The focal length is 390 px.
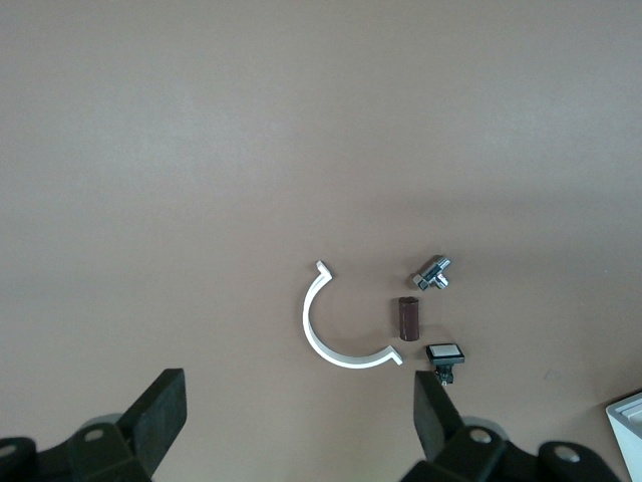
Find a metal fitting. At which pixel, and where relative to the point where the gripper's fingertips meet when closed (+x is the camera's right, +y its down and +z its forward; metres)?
(432,273), offset (0.169, -0.021, 0.403)

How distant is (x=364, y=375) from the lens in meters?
0.617

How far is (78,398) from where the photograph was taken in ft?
2.039

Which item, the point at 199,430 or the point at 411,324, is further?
the point at 199,430

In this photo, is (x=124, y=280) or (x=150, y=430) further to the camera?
(x=124, y=280)

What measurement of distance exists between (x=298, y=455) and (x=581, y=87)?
0.704 m

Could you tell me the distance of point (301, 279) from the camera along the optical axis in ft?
1.922

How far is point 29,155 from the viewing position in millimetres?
546

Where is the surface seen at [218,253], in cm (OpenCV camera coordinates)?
(-15.7, 1.2, 57.7)

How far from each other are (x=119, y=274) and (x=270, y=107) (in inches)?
13.12

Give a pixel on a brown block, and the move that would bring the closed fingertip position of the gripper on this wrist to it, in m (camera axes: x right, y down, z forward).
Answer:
(408, 317), offset (0.135, 0.044, 0.408)

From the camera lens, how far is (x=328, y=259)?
580 millimetres

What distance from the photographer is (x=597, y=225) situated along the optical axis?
1.882 feet

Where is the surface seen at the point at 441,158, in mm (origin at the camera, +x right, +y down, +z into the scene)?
(168, -124, 553)

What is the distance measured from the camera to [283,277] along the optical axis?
0.585 meters

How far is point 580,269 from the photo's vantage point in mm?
587

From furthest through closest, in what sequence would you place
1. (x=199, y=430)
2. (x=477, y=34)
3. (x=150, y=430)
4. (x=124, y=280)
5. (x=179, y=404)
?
(x=199, y=430), (x=124, y=280), (x=477, y=34), (x=179, y=404), (x=150, y=430)

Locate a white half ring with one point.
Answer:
(323, 348)

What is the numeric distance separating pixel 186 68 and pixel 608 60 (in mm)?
578

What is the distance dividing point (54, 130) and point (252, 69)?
29.1cm
